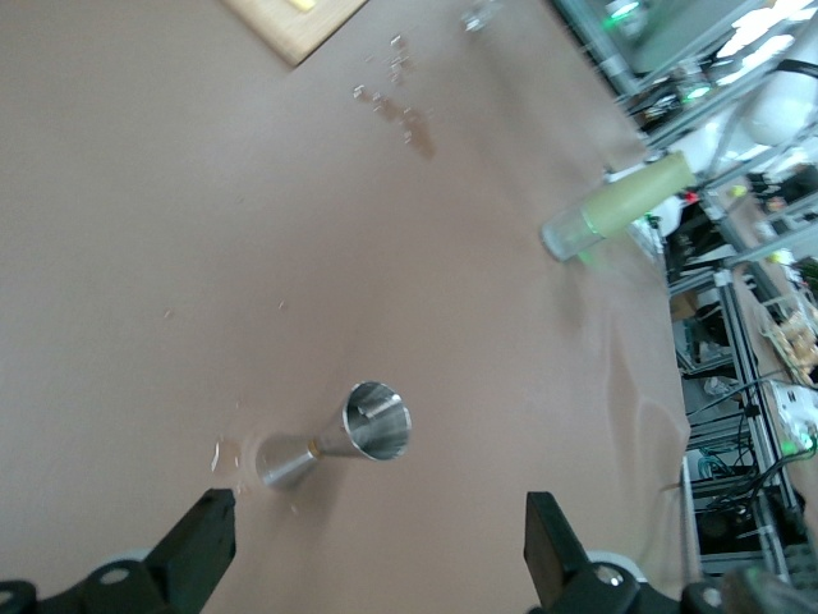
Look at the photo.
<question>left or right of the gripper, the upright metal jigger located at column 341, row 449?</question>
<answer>Left.</answer>
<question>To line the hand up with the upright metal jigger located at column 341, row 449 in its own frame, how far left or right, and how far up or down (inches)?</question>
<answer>Left by 1.3 inches, then down by 1.2 inches.</answer>
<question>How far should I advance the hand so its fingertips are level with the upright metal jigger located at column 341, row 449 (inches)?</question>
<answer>Around 5.1 inches.</answer>
